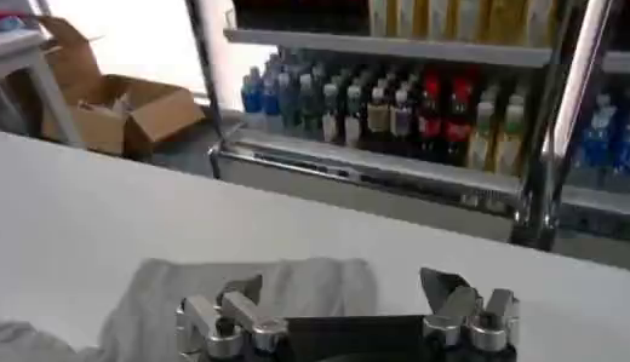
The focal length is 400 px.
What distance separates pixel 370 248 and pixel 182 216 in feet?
0.57

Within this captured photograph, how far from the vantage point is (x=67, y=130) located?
1.22 meters

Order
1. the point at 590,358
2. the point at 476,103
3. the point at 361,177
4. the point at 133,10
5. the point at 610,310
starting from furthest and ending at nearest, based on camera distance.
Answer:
the point at 133,10, the point at 361,177, the point at 476,103, the point at 610,310, the point at 590,358

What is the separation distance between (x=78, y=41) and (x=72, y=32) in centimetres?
5.4

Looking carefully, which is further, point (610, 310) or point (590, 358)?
point (610, 310)

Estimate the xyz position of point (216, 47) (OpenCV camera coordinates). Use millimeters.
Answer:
(-496, -670, 2078)

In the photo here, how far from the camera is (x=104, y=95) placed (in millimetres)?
2549

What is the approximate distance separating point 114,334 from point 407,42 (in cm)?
91.0

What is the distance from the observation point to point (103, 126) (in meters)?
1.95

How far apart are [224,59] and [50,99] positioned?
1051mm

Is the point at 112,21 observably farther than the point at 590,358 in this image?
Yes

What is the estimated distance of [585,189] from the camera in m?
0.91

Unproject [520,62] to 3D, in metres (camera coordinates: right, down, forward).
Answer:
(0.461, -0.265, 0.884)

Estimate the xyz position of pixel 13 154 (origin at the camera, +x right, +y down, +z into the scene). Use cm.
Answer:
(-36.5, -3.2, 50.3)

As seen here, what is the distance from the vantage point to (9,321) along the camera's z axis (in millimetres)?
284

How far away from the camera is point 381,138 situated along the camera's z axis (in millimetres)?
1157

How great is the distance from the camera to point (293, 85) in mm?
1224

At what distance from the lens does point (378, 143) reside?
115.8cm

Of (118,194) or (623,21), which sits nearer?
(118,194)

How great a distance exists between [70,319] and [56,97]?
1.12 meters

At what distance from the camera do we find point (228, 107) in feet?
7.39

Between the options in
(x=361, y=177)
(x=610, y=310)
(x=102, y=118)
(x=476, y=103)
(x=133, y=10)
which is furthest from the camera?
(x=133, y=10)

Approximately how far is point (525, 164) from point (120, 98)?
91.55 inches
